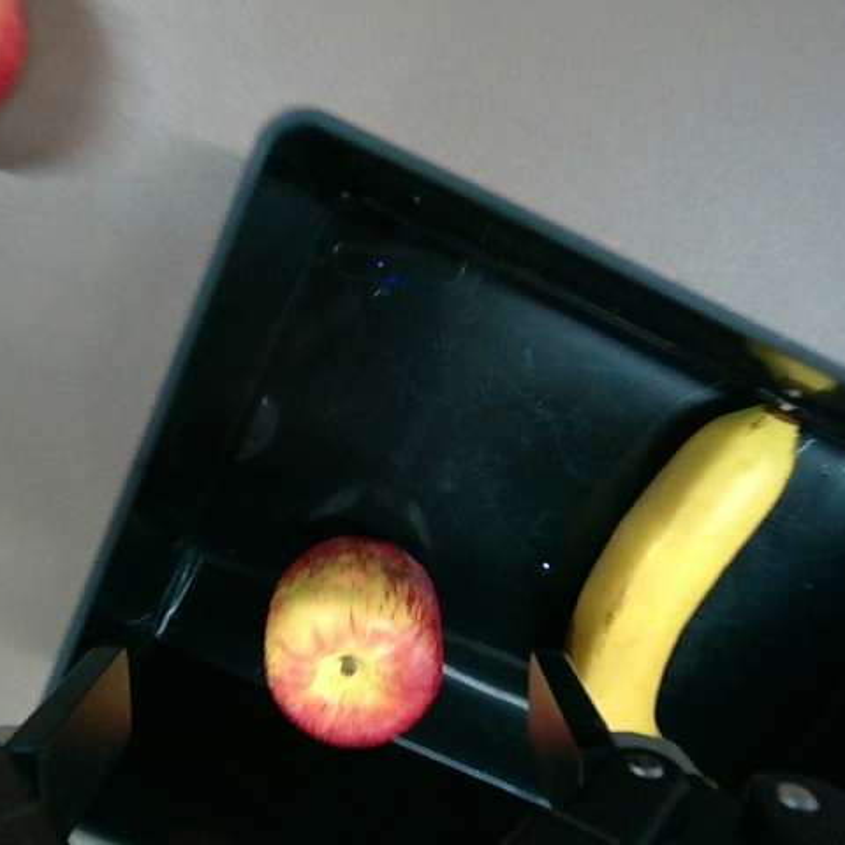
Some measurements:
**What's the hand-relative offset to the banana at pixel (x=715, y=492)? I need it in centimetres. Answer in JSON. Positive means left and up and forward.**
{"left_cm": -14, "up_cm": 3, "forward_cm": 9}

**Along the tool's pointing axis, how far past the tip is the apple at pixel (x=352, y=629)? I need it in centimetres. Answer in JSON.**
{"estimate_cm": 8}

